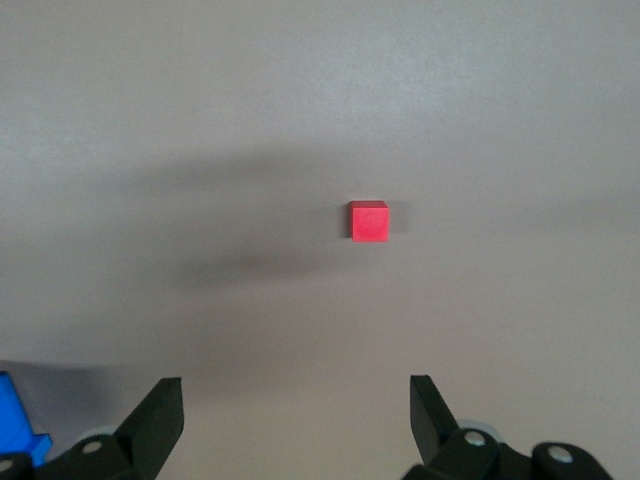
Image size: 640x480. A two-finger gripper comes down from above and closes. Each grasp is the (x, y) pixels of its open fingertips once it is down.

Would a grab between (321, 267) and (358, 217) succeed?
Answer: No

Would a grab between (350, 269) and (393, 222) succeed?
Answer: No

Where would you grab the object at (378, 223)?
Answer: [[340, 219], [394, 217]]

